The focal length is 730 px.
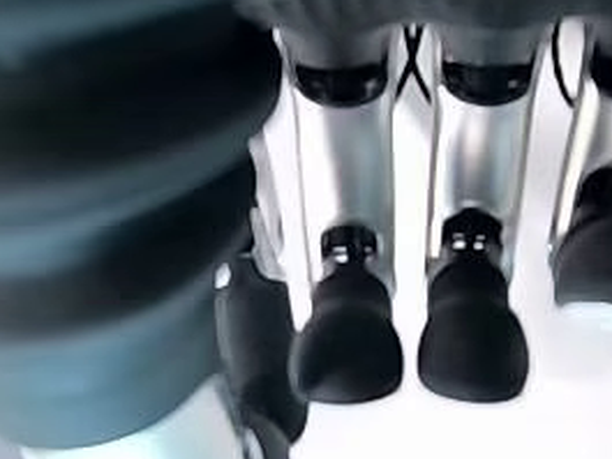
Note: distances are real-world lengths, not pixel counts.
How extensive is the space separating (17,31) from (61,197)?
12 mm

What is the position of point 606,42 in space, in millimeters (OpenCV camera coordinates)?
(45, -27, 111)

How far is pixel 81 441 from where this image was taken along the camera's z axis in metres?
0.084

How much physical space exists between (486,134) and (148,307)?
0.082 m

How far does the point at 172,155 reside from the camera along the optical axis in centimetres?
6.4

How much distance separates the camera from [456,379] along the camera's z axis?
0.121 m

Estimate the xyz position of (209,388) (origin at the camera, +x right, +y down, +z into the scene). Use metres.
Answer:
(-0.013, 0.021, 0.095)

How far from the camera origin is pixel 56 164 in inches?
2.33

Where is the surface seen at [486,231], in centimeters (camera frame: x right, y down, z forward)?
(3.5, 0.0, 14.1)

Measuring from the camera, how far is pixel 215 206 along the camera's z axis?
0.248 ft

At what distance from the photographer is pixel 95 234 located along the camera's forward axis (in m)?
0.066

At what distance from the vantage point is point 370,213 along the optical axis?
0.143 meters

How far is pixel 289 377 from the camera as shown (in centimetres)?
12.9

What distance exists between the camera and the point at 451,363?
123 mm

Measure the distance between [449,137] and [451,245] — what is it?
0.020 metres
